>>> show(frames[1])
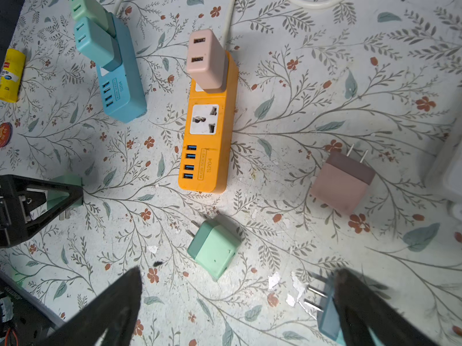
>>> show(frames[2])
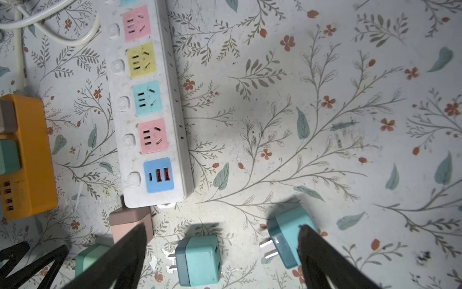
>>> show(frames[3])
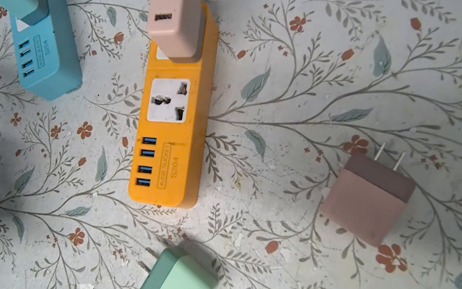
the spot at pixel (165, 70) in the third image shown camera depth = 0.247 m
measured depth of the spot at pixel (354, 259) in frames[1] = 0.186 m
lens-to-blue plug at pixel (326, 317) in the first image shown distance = 0.166 m
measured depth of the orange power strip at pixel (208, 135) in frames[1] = 0.222 m
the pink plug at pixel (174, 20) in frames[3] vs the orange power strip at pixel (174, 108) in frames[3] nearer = the pink plug
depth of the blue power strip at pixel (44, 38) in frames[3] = 0.284 m
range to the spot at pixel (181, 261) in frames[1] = 0.248 m
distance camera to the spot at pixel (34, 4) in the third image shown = 0.273 m
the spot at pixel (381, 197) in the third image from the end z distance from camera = 0.184 m
